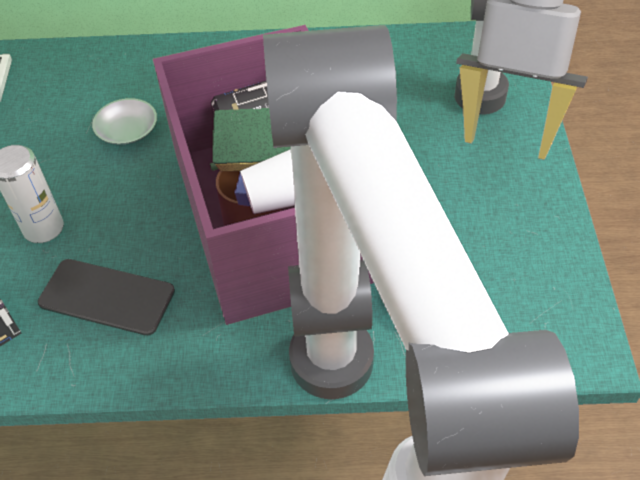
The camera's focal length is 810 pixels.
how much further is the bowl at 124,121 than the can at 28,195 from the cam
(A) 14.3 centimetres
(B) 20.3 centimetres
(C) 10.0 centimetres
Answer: B
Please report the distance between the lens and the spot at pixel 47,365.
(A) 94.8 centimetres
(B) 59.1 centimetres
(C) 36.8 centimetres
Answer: A
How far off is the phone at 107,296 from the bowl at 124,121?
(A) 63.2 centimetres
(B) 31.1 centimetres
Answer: B
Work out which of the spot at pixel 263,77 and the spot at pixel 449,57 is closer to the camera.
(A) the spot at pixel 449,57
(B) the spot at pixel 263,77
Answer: B
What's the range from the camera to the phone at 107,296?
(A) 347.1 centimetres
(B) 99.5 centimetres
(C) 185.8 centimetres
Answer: B
